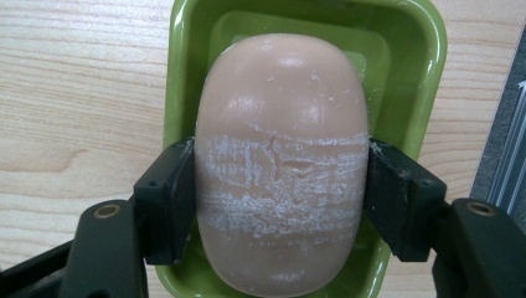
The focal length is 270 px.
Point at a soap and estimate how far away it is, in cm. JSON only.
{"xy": [282, 137], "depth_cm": 7.3}
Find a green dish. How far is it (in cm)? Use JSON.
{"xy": [387, 32], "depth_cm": 10.4}
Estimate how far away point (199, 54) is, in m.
0.10
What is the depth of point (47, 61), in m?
0.12
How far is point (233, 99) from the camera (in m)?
0.07
